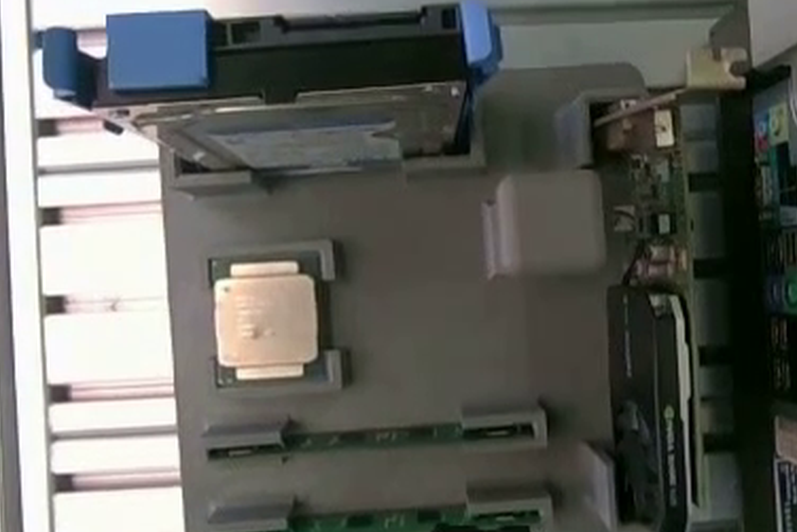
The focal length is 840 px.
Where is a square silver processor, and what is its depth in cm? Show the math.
Position in the image: (263, 299)
Edge pixels: (263, 264), (269, 379)
Apparent span = sqrt((269 - 263)^2 + (379 - 264)^2) = 115 px
Physical span: about 4.9 cm
Distance = focal length * physical span / apparent span = 840 * 4.9 / 115 = 35.8 cm
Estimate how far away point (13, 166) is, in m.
0.374
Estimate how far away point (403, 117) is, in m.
0.259
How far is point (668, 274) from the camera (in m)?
0.310
